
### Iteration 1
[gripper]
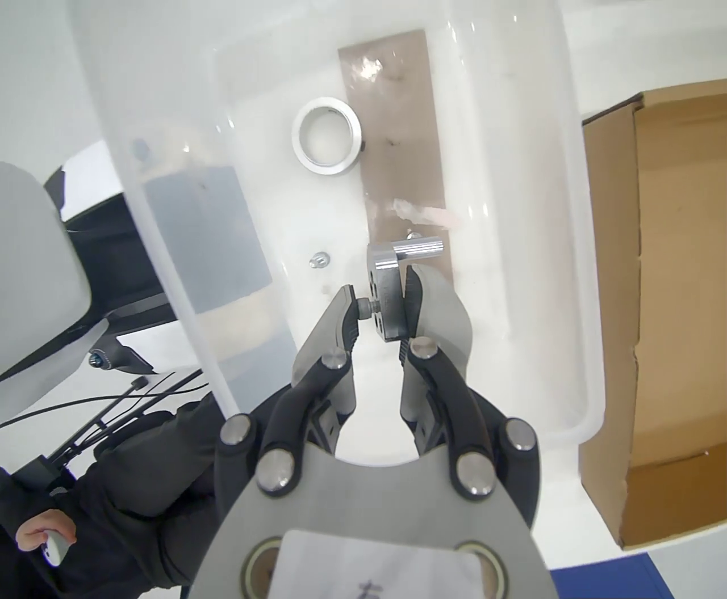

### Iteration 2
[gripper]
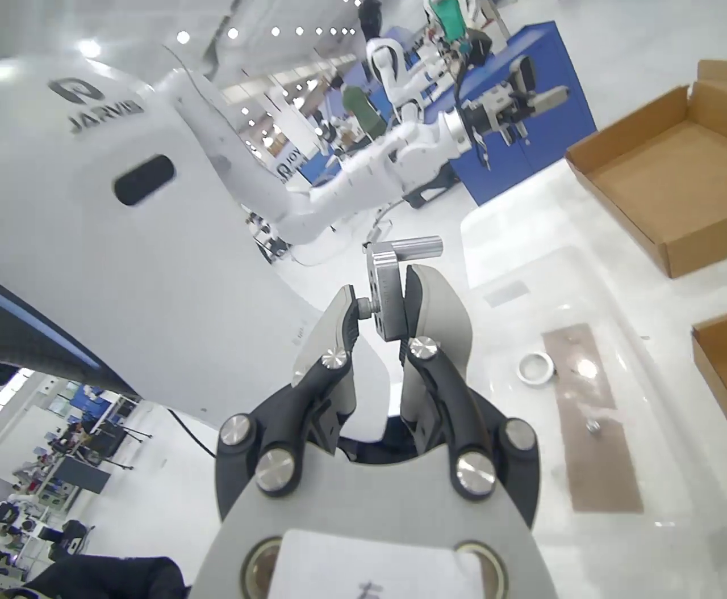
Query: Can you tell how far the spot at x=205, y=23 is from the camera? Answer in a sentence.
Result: The camera is separated from the spot at x=205, y=23 by 3.771 meters.
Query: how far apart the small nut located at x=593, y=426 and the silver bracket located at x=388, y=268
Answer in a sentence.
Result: The Euclidean distance from the small nut located at x=593, y=426 to the silver bracket located at x=388, y=268 measures 0.333 meters.
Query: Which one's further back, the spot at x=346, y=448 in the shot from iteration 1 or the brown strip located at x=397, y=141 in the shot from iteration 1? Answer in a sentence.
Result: Between the brown strip located at x=397, y=141 in the shot from iteration 1 and the spot at x=346, y=448 in the shot from iteration 1, the one that lies farther from the camera is the spot at x=346, y=448 in the shot from iteration 1.
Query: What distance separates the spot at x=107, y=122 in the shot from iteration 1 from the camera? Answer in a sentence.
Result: The spot at x=107, y=122 in the shot from iteration 1 has a depth from the camera of 0.106 meters.
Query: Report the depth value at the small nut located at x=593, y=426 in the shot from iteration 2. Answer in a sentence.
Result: The small nut located at x=593, y=426 in the shot from iteration 2 lies at roughly 0.291 meters from the camera.
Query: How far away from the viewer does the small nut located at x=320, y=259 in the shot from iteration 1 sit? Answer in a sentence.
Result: The camera sees the small nut located at x=320, y=259 in the shot from iteration 1 at a depth of 0.216 meters.
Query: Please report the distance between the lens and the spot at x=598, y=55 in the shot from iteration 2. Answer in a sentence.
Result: Seen from the camera, the spot at x=598, y=55 in the shot from iteration 2 lies at a depth of 2.343 meters.
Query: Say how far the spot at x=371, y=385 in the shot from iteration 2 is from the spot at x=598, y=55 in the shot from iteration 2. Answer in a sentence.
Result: The distance of the spot at x=371, y=385 in the shot from iteration 2 from the spot at x=598, y=55 in the shot from iteration 2 is about 3.704 meters.
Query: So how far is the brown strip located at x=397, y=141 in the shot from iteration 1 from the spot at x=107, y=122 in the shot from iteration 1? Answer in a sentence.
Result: The real-world distance between the brown strip located at x=397, y=141 in the shot from iteration 1 and the spot at x=107, y=122 in the shot from iteration 1 is approximately 0.162 meters.
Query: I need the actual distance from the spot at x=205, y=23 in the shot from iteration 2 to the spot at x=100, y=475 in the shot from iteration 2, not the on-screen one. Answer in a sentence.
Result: From the spot at x=205, y=23 in the shot from iteration 2 to the spot at x=100, y=475 in the shot from iteration 2 it is 6.711 meters.
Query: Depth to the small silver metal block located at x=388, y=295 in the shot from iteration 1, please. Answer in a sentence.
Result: Measured from the camera, the small silver metal block located at x=388, y=295 in the shot from iteration 1 is 0.123 meters away.
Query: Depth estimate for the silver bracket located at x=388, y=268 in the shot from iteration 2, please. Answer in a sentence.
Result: The silver bracket located at x=388, y=268 in the shot from iteration 2 is at a depth of 0.123 meters.
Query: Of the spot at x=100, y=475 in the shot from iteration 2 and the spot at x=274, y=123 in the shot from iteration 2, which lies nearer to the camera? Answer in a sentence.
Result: Of the spot at x=100, y=475 in the shot from iteration 2 and the spot at x=274, y=123 in the shot from iteration 2, the lower depth value goes to the spot at x=100, y=475 in the shot from iteration 2.
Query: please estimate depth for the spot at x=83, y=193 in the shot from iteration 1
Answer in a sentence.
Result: The spot at x=83, y=193 in the shot from iteration 1 lies at roughly 0.598 meters from the camera.
